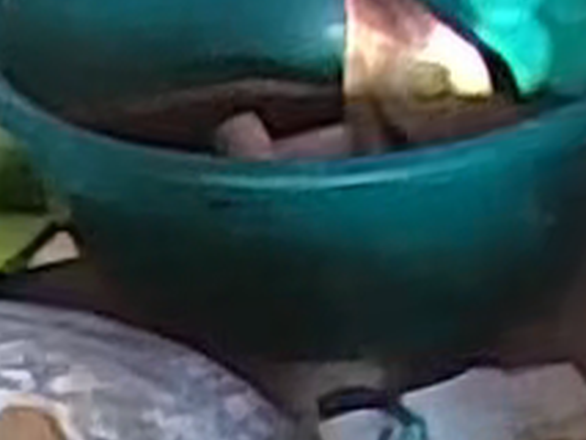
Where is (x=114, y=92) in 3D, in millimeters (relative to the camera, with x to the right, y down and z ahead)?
(-112, -81, 1219)

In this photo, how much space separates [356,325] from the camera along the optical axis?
103.3 cm

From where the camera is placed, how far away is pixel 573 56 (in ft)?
3.97

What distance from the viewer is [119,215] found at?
3.214 feet

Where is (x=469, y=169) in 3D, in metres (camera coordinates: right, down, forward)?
(0.086, -0.025, 0.941)

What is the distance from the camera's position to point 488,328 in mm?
1054

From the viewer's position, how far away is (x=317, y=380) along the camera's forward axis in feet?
3.48

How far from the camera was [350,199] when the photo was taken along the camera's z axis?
0.94 meters

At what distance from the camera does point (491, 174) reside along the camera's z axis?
0.95 meters

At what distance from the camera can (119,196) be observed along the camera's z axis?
967 millimetres

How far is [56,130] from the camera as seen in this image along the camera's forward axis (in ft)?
3.25
